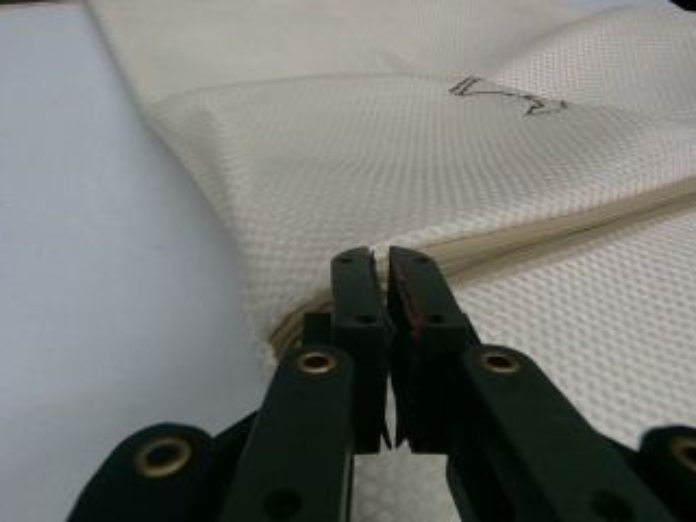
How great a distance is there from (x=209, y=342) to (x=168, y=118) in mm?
126

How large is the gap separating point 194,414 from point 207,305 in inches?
1.95

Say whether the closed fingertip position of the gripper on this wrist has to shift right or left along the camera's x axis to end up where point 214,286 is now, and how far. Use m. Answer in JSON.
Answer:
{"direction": "left", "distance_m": 0.069}

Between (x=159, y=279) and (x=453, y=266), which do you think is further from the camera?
(x=159, y=279)

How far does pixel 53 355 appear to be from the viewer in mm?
188

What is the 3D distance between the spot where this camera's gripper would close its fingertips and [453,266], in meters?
0.058

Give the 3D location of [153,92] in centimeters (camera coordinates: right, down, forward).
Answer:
(-11.7, -10.1, 27.9)

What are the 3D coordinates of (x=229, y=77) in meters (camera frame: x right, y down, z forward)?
(-0.077, -0.118, 0.300)

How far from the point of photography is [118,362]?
192 mm

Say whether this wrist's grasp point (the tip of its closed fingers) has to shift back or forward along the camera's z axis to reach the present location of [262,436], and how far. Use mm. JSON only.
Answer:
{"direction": "back", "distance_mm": 56}

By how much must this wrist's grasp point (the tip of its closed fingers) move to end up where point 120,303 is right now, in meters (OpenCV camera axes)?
(-0.107, 0.011, 0.093)

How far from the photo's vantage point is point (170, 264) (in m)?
0.222

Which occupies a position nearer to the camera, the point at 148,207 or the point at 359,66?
the point at 148,207

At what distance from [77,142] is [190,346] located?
5.49 inches

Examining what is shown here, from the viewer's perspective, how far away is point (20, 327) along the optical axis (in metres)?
0.191

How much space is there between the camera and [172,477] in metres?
0.055

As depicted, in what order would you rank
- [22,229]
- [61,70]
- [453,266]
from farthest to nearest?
[61,70] > [22,229] > [453,266]

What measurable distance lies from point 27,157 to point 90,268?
3.20 inches

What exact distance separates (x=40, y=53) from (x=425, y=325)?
324mm

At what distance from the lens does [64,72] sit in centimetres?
28.1

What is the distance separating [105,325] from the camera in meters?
0.199

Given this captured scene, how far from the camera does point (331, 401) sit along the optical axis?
6.5 centimetres

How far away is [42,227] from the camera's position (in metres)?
0.219

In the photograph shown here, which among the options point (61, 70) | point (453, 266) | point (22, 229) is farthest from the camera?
point (61, 70)

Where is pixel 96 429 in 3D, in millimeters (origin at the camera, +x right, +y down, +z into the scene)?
(-96, 64, 176)

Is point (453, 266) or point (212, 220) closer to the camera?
point (453, 266)
